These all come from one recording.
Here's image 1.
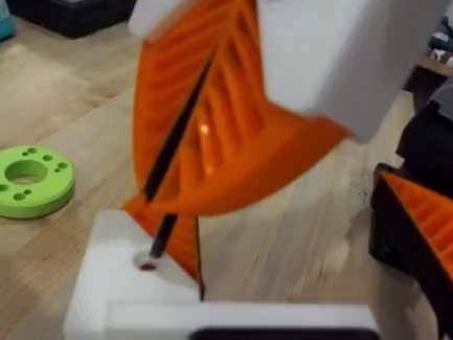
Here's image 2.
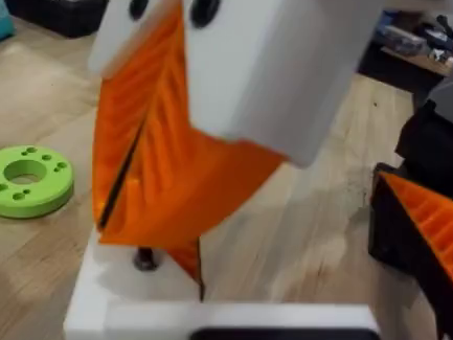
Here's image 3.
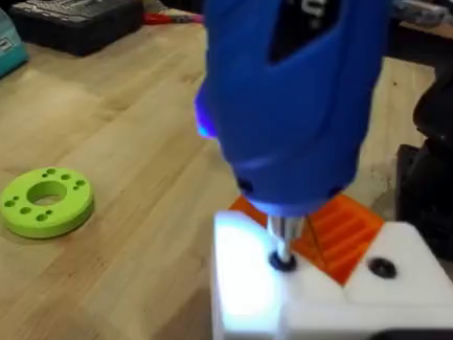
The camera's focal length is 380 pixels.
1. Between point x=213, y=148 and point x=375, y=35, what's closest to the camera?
Point x=375, y=35
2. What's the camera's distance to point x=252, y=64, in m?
0.108 m
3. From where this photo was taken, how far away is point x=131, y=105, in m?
0.569 m
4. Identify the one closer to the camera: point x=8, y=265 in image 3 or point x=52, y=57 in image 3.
Point x=8, y=265 in image 3
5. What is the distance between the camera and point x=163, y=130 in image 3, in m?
0.525 m
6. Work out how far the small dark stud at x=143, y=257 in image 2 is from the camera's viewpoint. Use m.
0.113 m
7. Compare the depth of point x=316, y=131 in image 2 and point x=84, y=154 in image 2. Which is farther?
Point x=84, y=154 in image 2
